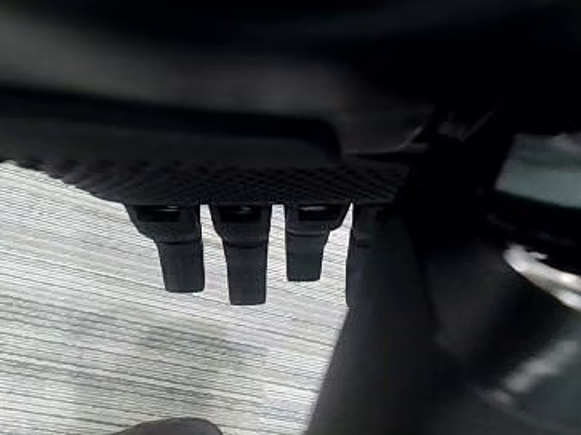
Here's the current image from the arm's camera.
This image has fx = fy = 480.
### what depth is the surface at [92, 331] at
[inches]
21.4 in

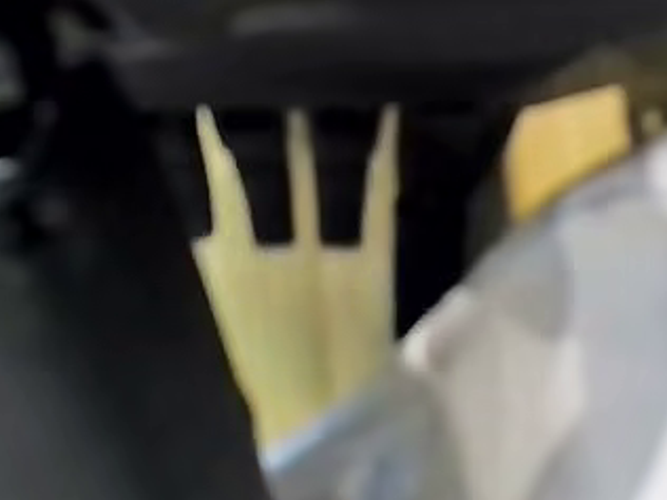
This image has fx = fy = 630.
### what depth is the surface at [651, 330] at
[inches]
3.8 in

